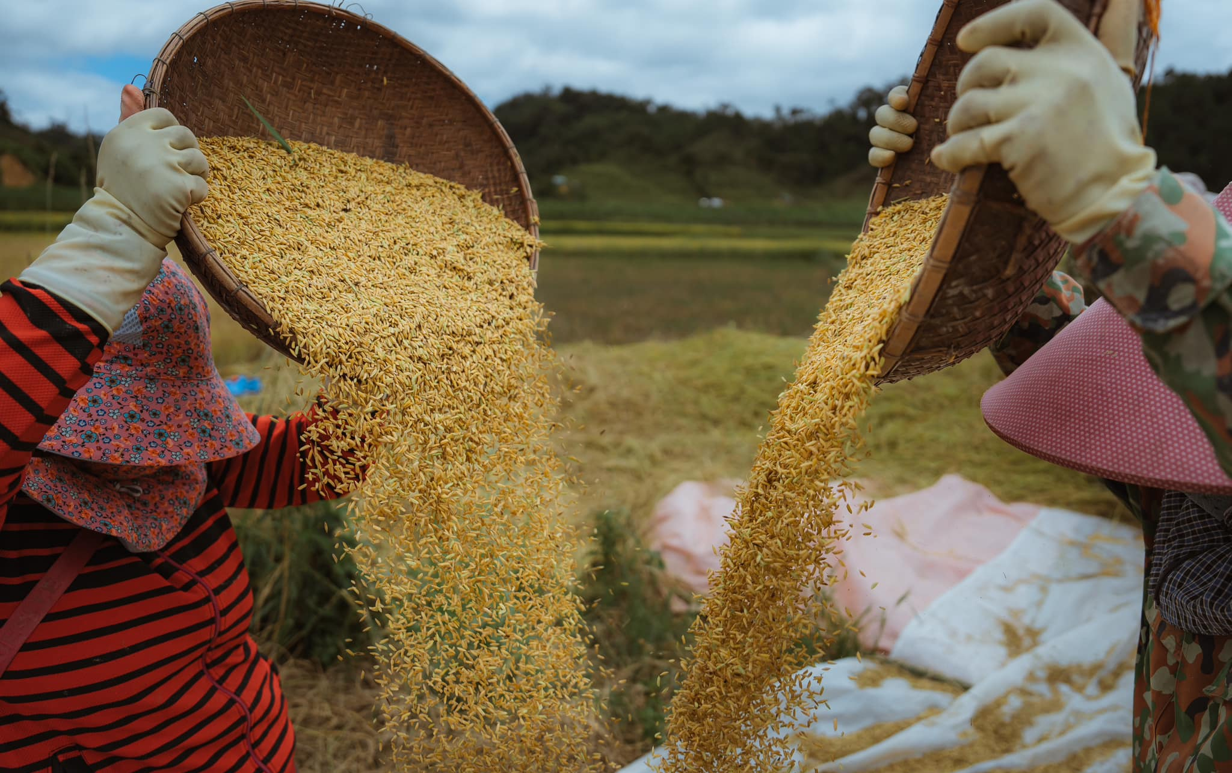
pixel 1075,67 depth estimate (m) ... 0.84
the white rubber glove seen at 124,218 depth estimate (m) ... 1.05
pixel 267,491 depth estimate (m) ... 1.44
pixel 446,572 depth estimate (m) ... 1.25
